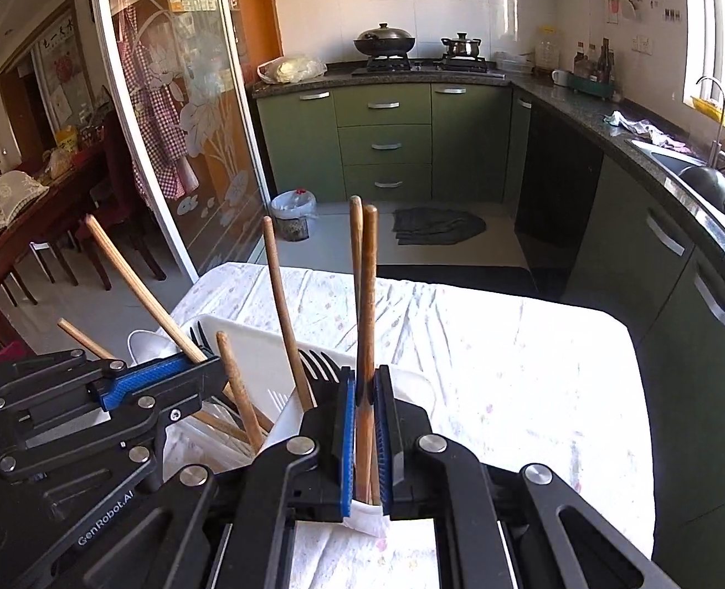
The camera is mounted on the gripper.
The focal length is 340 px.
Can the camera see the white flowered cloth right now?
yes
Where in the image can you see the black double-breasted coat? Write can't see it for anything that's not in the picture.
can't see it
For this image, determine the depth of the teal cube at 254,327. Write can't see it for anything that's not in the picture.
can't see it
